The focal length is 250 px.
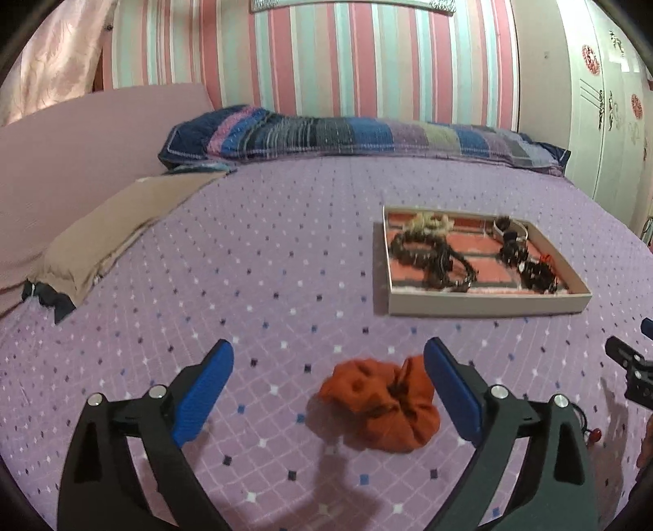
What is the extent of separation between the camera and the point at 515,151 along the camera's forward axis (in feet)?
3.093

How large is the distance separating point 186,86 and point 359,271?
5.536 ft

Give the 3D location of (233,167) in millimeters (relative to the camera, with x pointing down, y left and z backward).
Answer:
(-427, 396, -955)

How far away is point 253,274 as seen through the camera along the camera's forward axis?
1.149 feet

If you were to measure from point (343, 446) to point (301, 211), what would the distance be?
458 mm

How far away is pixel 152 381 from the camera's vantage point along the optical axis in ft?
0.656

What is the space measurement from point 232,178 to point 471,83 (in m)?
1.700

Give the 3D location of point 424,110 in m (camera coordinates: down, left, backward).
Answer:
(-1.071, -0.659, -1.371)

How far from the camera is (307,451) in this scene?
158 millimetres

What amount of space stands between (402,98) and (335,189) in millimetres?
1255

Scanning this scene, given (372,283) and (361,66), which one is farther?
(361,66)

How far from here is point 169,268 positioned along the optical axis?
1.239 ft

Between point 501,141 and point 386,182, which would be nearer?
point 386,182

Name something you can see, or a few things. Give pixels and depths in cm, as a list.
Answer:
- scrunchie [380,404]: 14.2 cm

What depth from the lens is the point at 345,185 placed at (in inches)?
26.11

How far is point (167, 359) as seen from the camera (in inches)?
8.90

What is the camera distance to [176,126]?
1004 millimetres

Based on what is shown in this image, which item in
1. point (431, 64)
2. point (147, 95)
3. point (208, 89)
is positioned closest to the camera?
point (147, 95)
